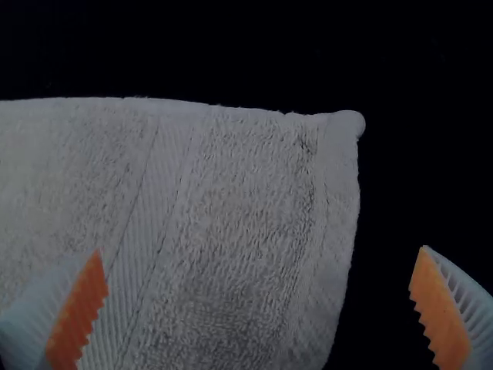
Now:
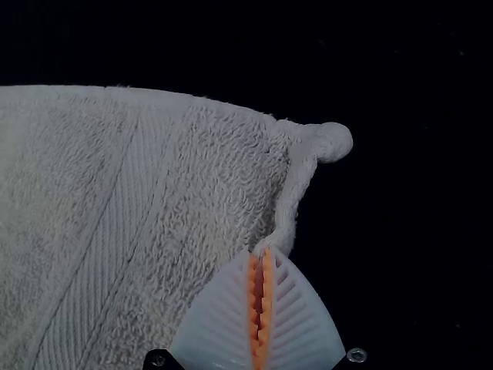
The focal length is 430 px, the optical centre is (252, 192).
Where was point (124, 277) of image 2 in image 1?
[155, 266]
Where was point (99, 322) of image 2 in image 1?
[136, 309]
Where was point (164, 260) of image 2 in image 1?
[193, 248]
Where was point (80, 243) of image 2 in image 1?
[114, 239]
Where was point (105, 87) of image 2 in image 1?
[123, 98]
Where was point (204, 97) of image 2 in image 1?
[218, 105]
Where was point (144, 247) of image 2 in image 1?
[172, 238]
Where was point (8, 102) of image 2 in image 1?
[26, 114]
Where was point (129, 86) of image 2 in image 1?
[146, 96]
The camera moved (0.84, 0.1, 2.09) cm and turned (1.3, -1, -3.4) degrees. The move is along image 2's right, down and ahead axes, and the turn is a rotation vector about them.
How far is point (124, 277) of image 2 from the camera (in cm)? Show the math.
Match in image 1: (155, 266)
Lens distortion: too large to triangulate
Depth by eye ≈ 13.1 cm
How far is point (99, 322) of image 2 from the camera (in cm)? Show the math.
Match in image 1: (136, 309)
Lens distortion: too large to triangulate
Depth by eye ≈ 13.0 cm
